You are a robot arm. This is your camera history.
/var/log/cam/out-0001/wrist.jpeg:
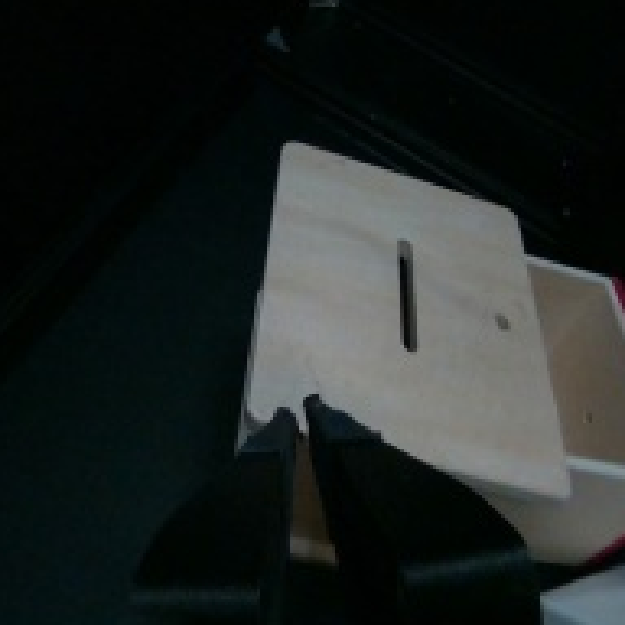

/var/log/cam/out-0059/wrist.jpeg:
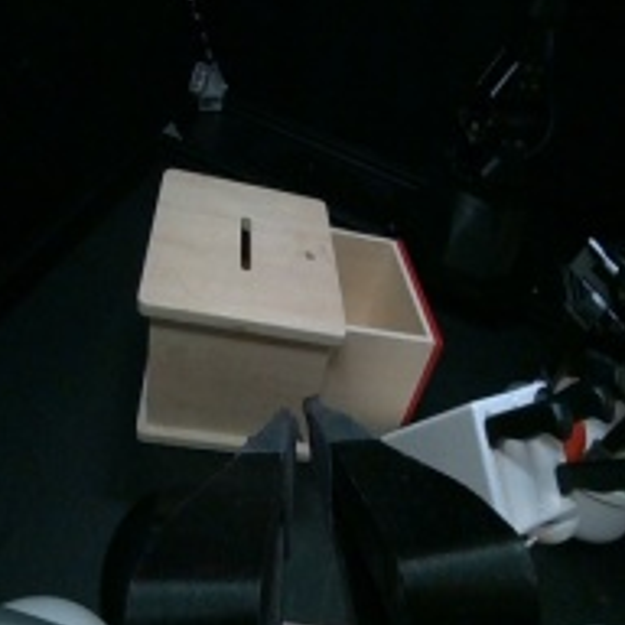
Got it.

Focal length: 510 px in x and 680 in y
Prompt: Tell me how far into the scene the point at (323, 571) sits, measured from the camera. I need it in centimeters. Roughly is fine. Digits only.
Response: 36

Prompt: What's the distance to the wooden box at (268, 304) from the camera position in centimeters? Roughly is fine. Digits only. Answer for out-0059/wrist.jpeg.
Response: 34

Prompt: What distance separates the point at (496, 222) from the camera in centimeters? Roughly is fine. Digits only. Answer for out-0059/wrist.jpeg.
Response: 58

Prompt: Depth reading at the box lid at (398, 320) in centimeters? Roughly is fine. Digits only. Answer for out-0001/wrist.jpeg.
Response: 24

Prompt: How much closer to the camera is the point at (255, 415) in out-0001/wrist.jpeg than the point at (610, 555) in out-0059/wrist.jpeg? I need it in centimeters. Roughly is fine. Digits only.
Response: 24

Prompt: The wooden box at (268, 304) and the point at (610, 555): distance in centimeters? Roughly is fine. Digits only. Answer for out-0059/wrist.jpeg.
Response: 34

